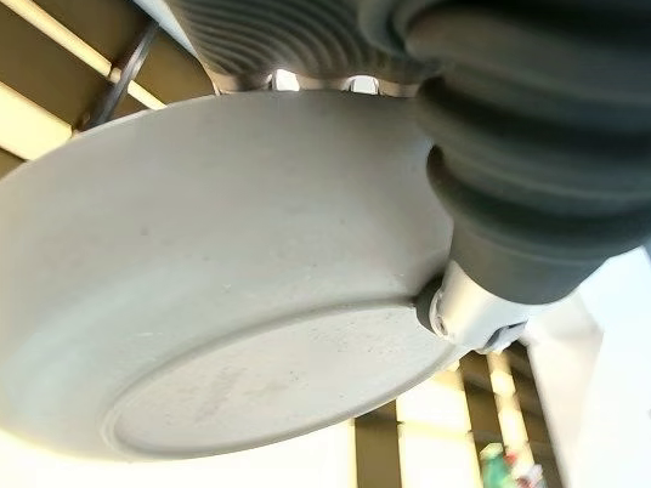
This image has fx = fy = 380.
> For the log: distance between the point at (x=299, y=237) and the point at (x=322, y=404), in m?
approx. 0.137 m
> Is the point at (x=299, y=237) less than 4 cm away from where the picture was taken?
no
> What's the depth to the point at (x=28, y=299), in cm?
approx. 9.0 cm
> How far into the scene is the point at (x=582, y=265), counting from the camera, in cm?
approx. 6.5 cm
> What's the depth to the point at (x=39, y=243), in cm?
approx. 8.8 cm
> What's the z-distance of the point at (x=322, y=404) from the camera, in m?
approx. 0.197 m
